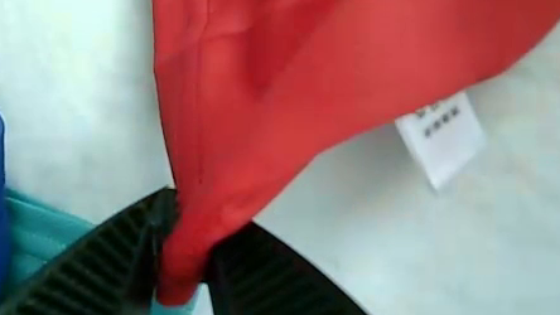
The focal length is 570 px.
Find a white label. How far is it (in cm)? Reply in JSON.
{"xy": [440, 139], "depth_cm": 15.4}
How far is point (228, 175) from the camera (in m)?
0.120
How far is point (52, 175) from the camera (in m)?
0.188
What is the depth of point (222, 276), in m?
0.104
